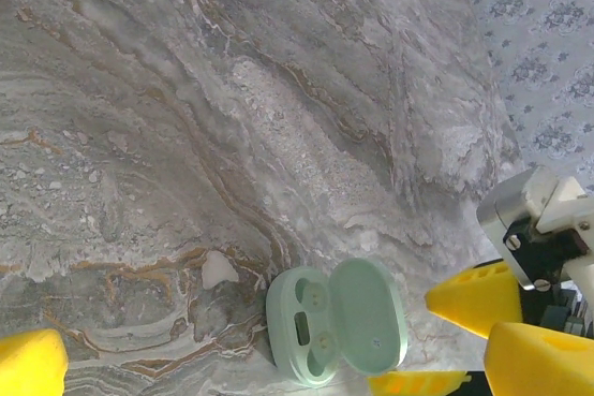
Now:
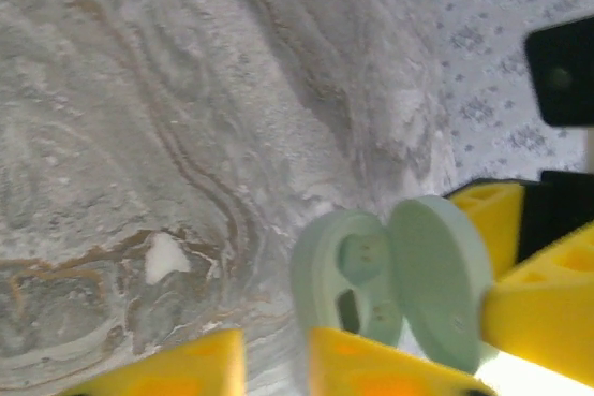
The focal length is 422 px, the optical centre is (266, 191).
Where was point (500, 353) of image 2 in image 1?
moved
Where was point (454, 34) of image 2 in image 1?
[515, 68]
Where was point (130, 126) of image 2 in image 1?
[186, 172]
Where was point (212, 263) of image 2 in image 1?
[258, 277]
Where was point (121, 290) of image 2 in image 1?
[183, 291]
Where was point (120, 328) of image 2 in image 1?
[183, 320]
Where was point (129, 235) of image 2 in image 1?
[188, 251]
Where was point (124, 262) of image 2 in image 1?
[185, 270]
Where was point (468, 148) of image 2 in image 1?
hidden
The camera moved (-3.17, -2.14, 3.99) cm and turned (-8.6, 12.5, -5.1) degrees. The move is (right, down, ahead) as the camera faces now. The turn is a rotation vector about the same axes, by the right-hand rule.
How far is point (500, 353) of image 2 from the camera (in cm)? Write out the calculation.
Match in image 1: it moved, so can't triangulate
Depth ≈ 11.5 cm
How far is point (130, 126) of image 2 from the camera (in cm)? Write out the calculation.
Match in image 1: (186, 172)
Lens distortion: small
With the camera's turn undone = (186, 172) rotated by (8.6, -12.5, 5.1) degrees = (87, 92)
Parallax in x = 87 - 130 = -43 px
Pixels from centre = 87 - 266 = -179 px
Depth = (focal length * move right - pixels from centre * move ahead) / parallax = (422 * (-3.17) - (-179) * 3.99) / (-43) = (-1337.74 - (-714.21)) / (-43) = -623.53 / (-43) = 14.5 cm
